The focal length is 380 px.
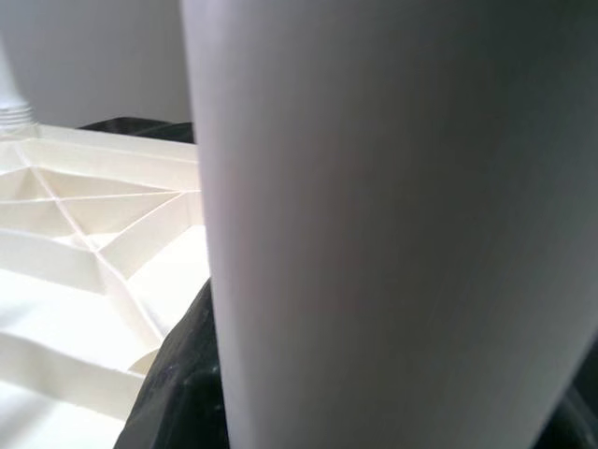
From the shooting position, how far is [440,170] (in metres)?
0.043

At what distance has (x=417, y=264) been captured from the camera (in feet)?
0.155

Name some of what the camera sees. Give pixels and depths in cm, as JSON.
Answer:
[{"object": "leg", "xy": [375, 225], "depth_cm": 4.6}]

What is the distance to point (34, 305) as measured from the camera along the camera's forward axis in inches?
7.84

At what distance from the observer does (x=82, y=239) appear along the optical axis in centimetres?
25.1

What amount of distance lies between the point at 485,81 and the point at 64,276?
0.779 feet

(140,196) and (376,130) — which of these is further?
(140,196)

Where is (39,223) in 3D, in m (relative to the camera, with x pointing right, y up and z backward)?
(-0.180, -0.002, -0.257)

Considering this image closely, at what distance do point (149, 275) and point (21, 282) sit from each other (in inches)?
2.80

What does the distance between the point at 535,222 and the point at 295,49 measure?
35mm

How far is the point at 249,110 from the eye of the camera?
4.5 centimetres

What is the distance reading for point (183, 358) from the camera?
0.202ft

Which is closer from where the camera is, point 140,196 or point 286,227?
point 286,227

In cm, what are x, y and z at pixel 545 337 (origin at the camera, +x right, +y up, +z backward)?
(3.6, -1.7, -5.4)

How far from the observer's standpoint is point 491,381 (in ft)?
0.183

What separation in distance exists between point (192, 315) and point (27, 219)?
25.4 centimetres

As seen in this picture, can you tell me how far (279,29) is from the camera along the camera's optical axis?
0.040 meters
